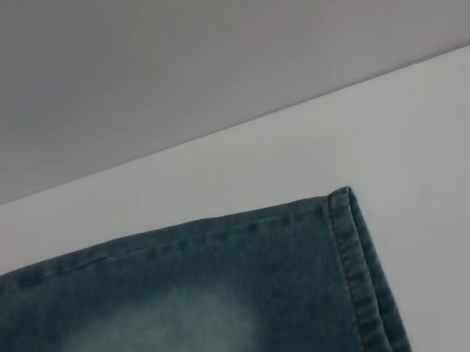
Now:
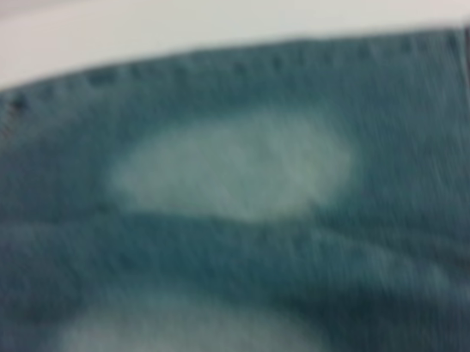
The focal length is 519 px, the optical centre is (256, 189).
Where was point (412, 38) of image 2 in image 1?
[290, 211]
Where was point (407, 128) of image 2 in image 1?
[294, 291]
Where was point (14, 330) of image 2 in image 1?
out of view
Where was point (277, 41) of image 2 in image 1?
[181, 225]
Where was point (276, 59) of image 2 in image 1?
[182, 242]
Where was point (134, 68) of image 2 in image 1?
[59, 264]
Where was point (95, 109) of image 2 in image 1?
[24, 311]
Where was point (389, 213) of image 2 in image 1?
out of view
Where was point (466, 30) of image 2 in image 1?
[329, 198]
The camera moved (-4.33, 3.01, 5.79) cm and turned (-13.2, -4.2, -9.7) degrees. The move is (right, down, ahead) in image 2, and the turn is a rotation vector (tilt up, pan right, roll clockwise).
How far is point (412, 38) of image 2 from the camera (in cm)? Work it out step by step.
Match in image 1: (290, 211)
Lens distortion: small
Corrected for the turn = (290, 211) rotated by (13.2, 4.2, 9.7) degrees = (335, 99)
Parallax in x = 335 - 412 = -77 px
Pixels from centre = 335 - 256 = 79 px
Depth = (focal length * move right - pixels from centre * move ahead) / parallax = (519 * (-4.33) - 79 * 5.79) / (-77) = (-2247.27 - 457.41) / (-77) = -2704.68 / (-77) = 35.1 cm
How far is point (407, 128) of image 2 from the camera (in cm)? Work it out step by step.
Match in image 1: (294, 291)
Lens distortion: small
Corrected for the turn = (294, 291) rotated by (13.2, 4.2, 9.7) degrees = (324, 179)
Parallax in x = 324 - 407 = -83 px
Pixels from centre = 324 - 256 = 68 px
Depth = (focal length * move right - pixels from centre * move ahead) / parallax = (519 * (-4.33) - 68 * 5.79) / (-83) = (-2247.27 - 393.72) / (-83) = -2640.99 / (-83) = 31.8 cm
